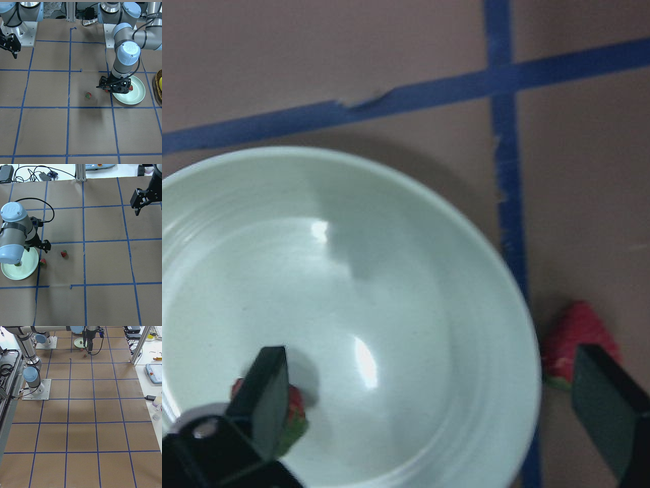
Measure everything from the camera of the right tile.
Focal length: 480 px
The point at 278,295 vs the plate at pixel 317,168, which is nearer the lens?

the plate at pixel 317,168

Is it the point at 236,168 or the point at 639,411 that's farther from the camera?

the point at 236,168

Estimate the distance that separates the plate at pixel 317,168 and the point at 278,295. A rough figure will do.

around 61 mm

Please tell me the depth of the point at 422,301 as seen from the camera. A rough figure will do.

around 198 mm

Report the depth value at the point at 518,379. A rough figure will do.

around 193 mm

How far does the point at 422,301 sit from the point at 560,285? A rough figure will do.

around 58 mm

